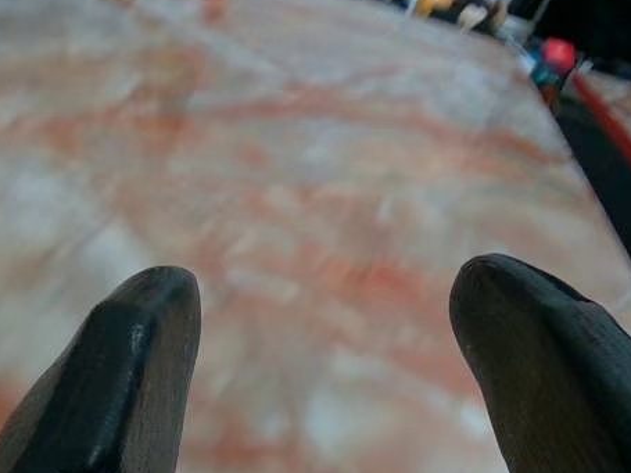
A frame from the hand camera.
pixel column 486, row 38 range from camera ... 83.4 centimetres
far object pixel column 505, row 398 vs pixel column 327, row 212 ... pixel column 327, row 212
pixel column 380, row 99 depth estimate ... 50.6 centimetres
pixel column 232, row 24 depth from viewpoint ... 55.9 centimetres
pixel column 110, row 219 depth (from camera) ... 27.4 centimetres
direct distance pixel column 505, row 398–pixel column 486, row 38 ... 83.8 centimetres
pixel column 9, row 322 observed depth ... 21.1 centimetres
